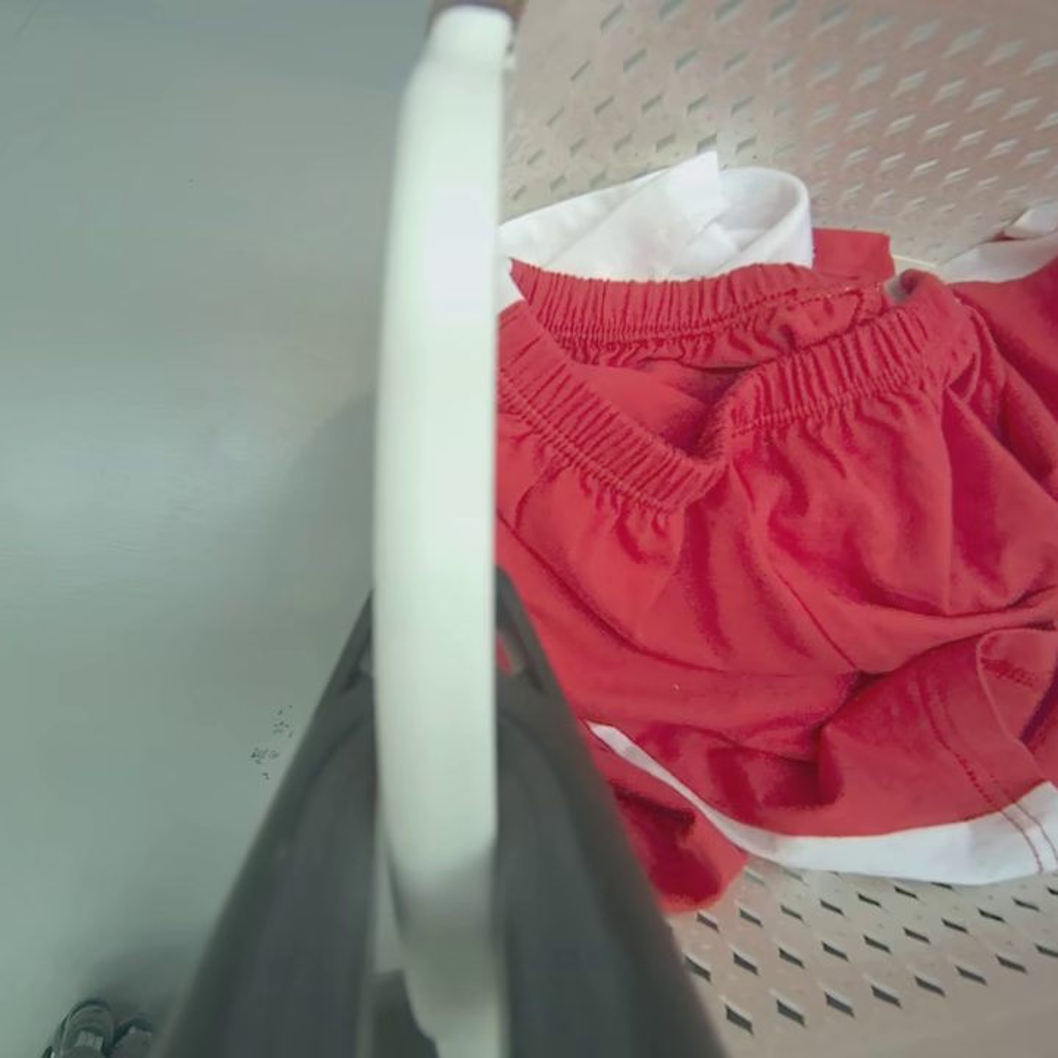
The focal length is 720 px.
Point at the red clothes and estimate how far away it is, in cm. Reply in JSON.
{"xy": [788, 529], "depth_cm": 19.1}
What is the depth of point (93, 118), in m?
0.213
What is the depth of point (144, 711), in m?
0.223
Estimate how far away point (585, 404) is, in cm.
16.7
